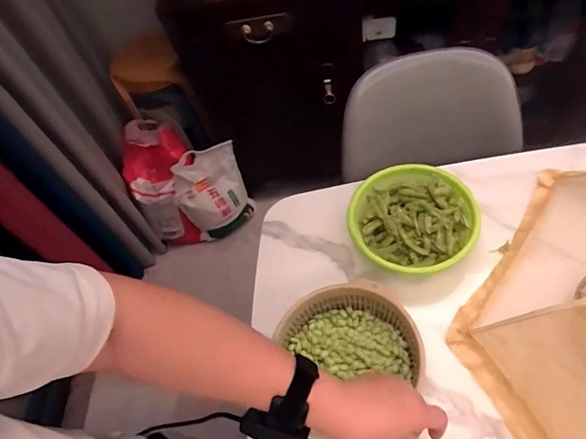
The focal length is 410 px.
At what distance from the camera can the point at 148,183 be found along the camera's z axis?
1.720 m

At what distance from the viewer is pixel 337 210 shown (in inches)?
32.14

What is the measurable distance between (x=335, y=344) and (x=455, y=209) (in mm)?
297

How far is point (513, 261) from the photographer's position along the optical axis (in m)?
0.629

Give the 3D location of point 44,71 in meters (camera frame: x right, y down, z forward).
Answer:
(-0.761, -0.458, 1.330)

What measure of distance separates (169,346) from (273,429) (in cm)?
13.6

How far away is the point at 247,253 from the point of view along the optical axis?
1.866m

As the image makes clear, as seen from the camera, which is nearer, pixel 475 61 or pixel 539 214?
pixel 539 214

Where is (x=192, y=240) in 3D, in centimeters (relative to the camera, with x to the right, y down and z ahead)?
(-43.4, 9.4, 182.7)

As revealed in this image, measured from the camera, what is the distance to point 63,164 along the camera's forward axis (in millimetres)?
1281

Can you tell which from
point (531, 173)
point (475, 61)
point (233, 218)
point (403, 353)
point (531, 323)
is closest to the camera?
point (531, 323)

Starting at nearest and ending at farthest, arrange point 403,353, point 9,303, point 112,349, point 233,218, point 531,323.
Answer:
point 9,303, point 112,349, point 531,323, point 403,353, point 233,218

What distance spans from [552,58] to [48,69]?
165.2 cm

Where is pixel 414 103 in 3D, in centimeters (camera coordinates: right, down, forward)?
(28.9, -27.5, 94.2)

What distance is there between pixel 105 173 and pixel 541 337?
1.354m

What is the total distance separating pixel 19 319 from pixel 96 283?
0.071 metres

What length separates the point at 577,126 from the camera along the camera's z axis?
58.25 inches

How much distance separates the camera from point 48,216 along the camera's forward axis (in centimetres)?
112.2

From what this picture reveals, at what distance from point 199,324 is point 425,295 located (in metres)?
0.406

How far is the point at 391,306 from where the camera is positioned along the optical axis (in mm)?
568

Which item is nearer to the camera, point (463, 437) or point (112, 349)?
point (112, 349)

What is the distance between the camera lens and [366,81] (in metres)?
0.885

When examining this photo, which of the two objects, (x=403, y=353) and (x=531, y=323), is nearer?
(x=531, y=323)
